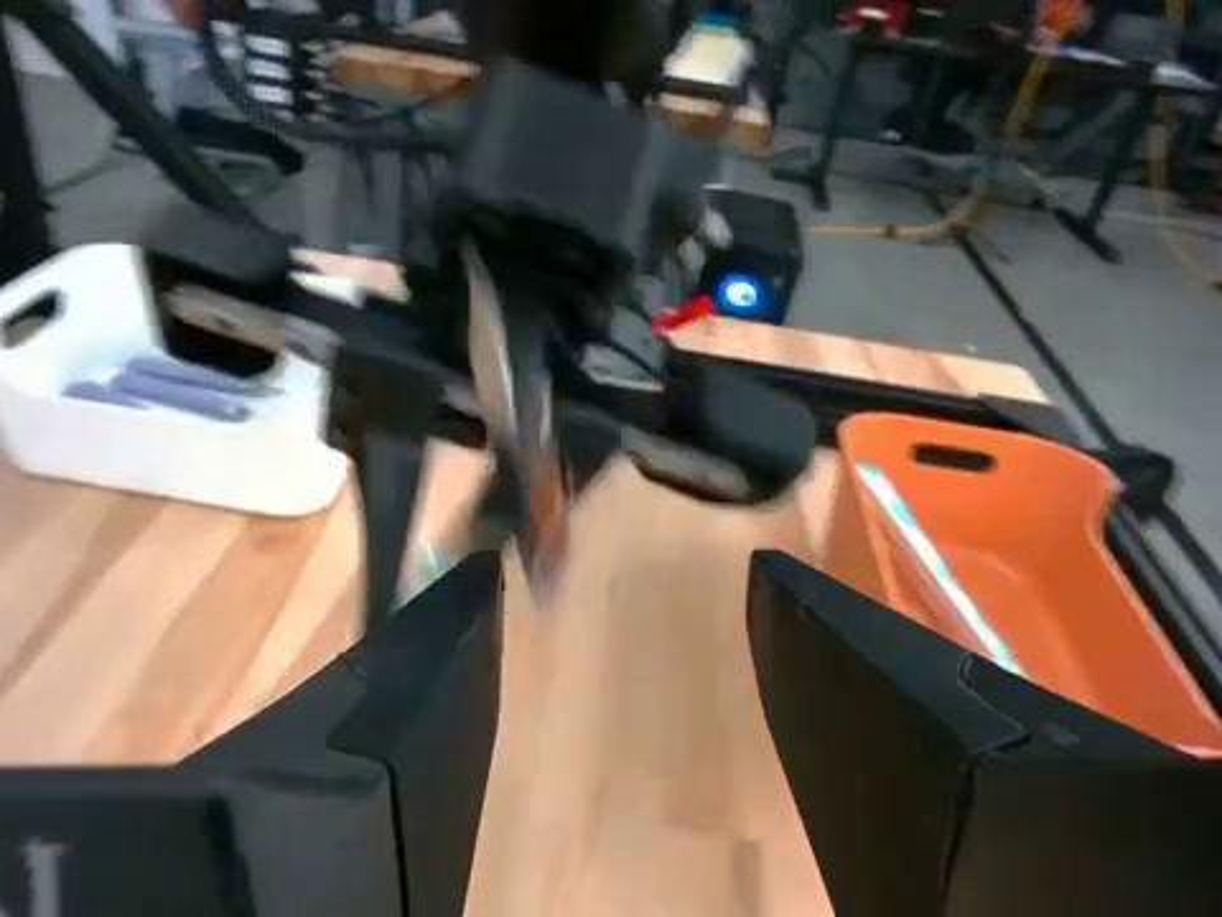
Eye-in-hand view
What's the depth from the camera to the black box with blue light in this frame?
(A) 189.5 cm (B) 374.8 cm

A

